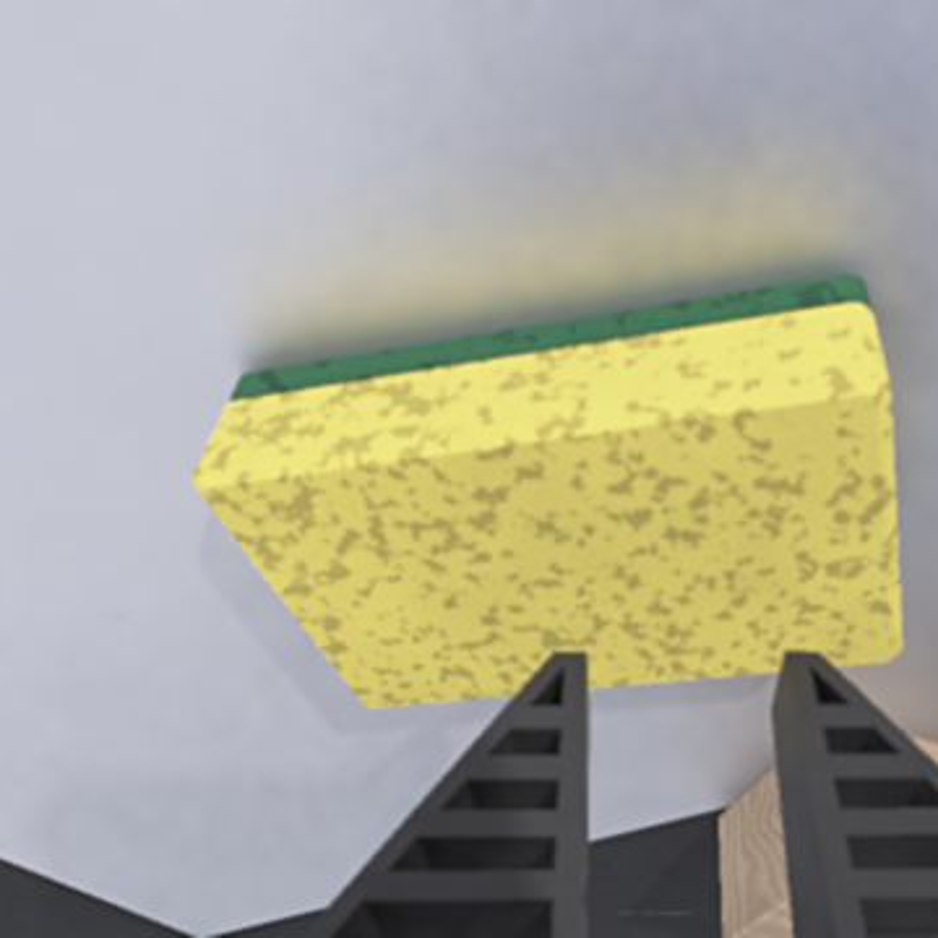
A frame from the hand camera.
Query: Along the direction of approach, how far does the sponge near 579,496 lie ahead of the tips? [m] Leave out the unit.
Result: 0.02
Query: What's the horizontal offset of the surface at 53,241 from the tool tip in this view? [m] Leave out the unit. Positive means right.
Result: -0.09
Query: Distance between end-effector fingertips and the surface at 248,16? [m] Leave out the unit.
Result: 0.10
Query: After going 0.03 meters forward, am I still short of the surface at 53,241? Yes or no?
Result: yes
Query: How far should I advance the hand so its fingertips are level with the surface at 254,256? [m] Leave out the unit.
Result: 0.05
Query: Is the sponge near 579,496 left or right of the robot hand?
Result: left
